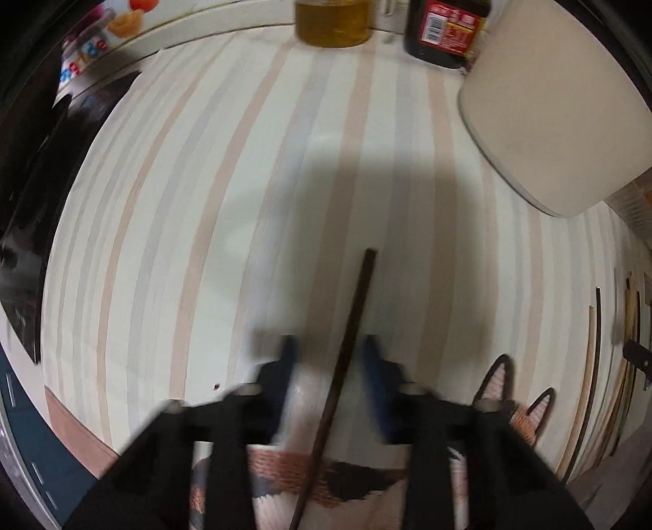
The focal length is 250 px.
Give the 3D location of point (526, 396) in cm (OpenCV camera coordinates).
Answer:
(13.8, 8.3, 12.1)

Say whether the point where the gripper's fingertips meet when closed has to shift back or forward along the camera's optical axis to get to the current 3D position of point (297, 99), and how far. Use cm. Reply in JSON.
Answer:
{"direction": "forward", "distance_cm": 2.4}

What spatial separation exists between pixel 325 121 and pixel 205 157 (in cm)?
8.9

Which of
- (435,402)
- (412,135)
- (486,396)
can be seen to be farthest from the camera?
(412,135)

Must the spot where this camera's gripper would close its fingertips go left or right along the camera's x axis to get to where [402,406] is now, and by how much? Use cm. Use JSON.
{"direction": "right", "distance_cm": 2.5}

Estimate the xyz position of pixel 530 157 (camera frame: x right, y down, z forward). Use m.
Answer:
(0.159, -0.095, 0.134)

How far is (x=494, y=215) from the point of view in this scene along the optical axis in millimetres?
140

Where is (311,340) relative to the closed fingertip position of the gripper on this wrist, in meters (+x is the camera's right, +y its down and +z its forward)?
(-0.009, -0.001, 0.000)

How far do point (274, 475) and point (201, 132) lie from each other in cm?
24.7

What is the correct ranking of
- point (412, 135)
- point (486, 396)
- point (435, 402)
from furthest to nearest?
point (412, 135)
point (486, 396)
point (435, 402)

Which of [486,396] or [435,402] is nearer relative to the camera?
[435,402]

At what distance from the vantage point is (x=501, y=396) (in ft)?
0.402

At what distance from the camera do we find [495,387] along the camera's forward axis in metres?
0.124

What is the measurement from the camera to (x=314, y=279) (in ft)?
0.444

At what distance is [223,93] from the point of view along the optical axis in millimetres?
158

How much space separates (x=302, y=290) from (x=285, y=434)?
8.5 cm

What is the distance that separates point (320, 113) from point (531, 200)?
168mm

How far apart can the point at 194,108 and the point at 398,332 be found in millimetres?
236

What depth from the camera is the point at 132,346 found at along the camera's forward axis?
13.0cm

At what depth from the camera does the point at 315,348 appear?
0.427 ft

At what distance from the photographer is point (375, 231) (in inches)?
5.46

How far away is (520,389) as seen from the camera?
0.401 ft

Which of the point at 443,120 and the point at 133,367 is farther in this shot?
the point at 443,120

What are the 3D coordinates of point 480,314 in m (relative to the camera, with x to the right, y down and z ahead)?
(0.091, 0.022, 0.131)

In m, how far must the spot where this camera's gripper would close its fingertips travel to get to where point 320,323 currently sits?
0.012

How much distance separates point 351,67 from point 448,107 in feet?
0.290
